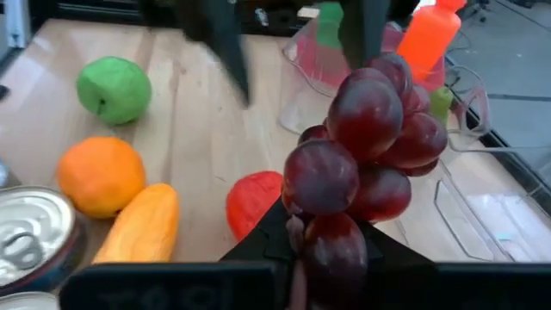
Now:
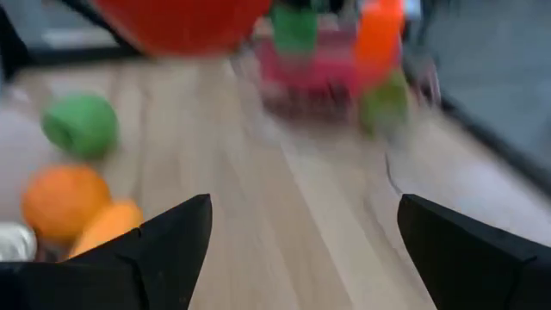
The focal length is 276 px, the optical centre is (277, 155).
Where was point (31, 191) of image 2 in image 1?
[70, 160]
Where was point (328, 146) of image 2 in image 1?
hidden
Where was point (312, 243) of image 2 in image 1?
hidden
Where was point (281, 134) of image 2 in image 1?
hidden
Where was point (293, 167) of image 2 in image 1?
hidden
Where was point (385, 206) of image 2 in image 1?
[414, 221]
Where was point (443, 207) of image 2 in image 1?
on the gripper
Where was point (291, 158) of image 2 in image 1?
hidden
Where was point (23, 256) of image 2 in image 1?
[61, 227]
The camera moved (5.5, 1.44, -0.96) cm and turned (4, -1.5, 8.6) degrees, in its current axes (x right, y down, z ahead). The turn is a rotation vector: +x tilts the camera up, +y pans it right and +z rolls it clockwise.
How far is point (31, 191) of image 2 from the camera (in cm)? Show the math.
Same point in image 1: (70, 160)
Lens distortion: small
Corrected for the turn = (70, 160) rotated by (-4, 1.5, -8.6) degrees = (84, 209)
Shift in x = 84 - 31 = 53 px
Pixels from centre = 84 - 277 = -193 px
Depth = (focal length * move right - pixels from centre * move ahead) / shift = (276 * 5.5 - (-193) * (-0.96)) / 53 = (1518 - 185.28) / 53 = 1332.72 / 53 = 25.1 cm
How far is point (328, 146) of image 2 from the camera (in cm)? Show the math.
Same point in image 1: hidden, so can't triangulate
Depth ~ 39.9 cm
